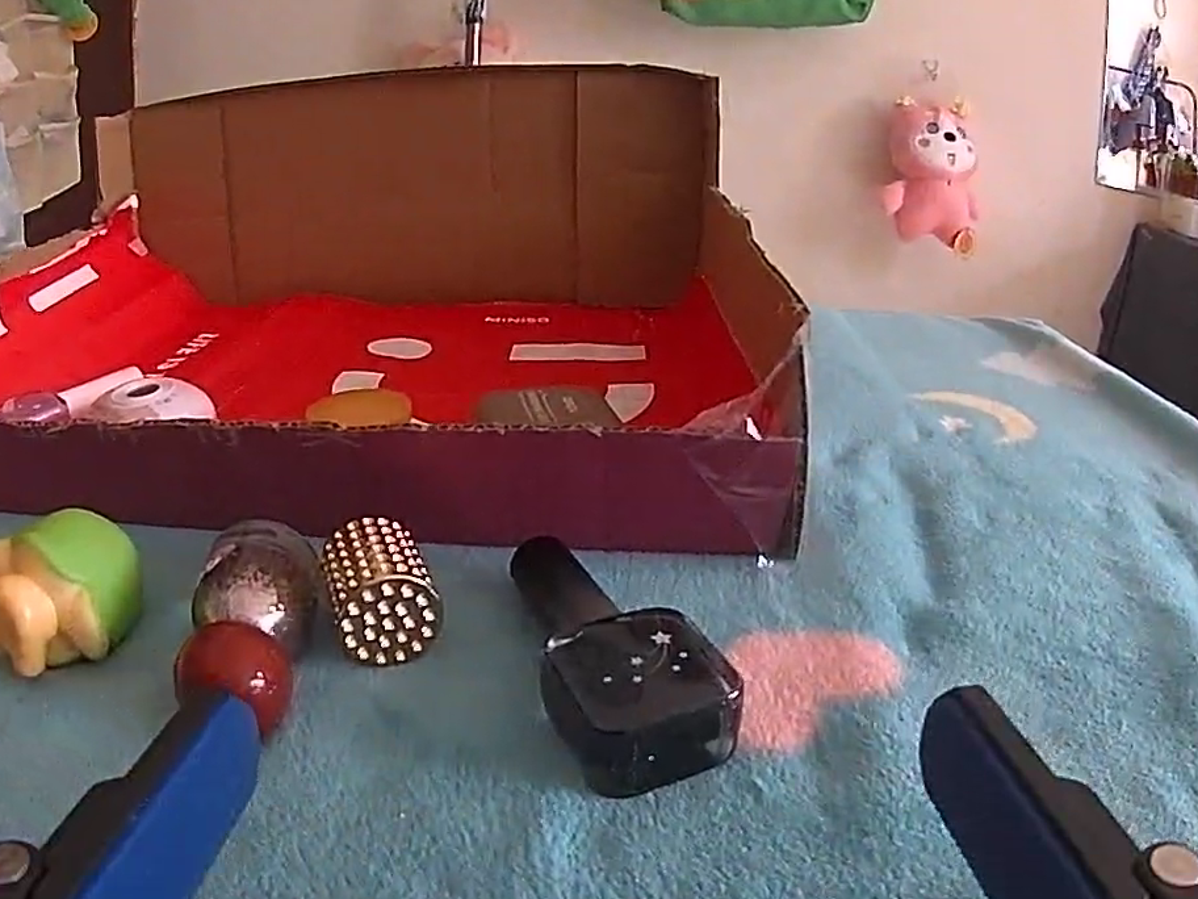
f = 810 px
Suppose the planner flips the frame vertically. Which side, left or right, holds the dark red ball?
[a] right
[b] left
[b] left

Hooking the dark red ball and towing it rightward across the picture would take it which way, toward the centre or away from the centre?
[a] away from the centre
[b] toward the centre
[b] toward the centre

